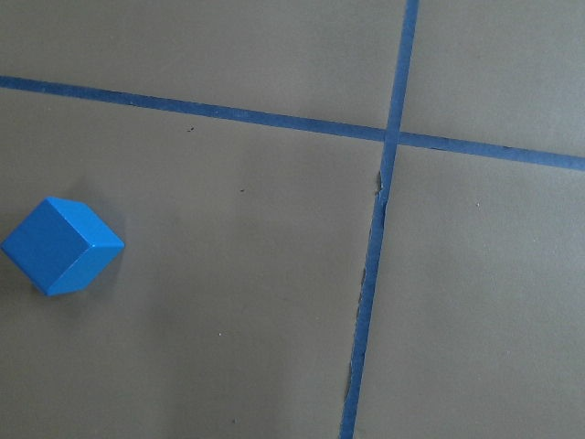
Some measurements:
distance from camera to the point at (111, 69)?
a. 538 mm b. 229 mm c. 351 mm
c
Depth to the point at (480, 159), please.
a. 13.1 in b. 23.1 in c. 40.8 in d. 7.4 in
a
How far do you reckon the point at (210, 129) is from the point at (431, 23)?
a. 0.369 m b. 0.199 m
b
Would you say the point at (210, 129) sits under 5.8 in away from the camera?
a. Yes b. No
b
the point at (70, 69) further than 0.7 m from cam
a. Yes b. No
b
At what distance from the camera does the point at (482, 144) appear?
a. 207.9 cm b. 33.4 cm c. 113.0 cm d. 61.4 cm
b
